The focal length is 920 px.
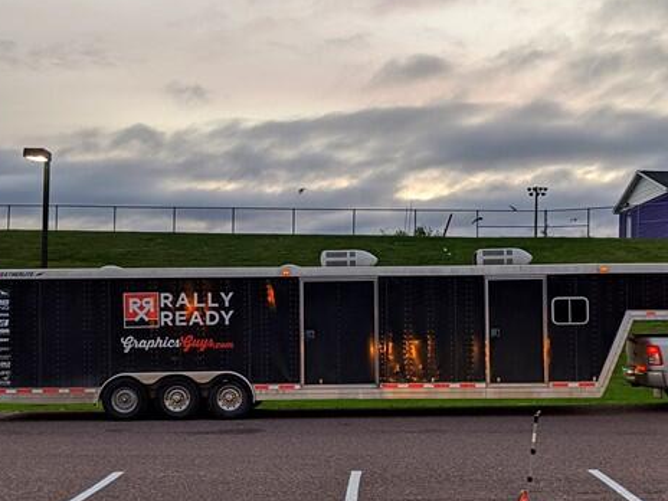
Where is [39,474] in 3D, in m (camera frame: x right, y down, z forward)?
(-3.45, 2.63, 10.83)

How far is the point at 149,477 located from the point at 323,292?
686 cm

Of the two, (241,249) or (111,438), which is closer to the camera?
(111,438)

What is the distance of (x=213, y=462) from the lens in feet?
37.6

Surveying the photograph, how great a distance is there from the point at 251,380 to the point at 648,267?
747 cm

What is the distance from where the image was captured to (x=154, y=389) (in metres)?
17.0

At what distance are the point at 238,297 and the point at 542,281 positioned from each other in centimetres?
556

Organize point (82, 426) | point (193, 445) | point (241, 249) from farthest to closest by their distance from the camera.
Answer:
point (241, 249)
point (82, 426)
point (193, 445)

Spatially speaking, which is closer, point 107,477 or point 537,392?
point 107,477

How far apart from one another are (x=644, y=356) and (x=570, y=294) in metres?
1.85

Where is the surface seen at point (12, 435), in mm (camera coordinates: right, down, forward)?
(-5177, 2993, 14928)

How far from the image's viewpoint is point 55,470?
11127 millimetres

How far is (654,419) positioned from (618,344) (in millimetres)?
1483

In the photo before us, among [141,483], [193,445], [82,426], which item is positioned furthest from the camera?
[82,426]

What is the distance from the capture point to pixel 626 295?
53.4ft

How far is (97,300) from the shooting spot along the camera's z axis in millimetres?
17044

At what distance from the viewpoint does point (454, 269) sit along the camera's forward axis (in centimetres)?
1656

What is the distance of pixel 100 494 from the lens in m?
9.46

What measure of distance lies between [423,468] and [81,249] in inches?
1370

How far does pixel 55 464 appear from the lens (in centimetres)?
1159

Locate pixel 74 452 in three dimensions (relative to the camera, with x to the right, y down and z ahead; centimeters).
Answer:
(-356, 279, 1267)

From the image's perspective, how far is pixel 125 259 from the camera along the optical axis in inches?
1597
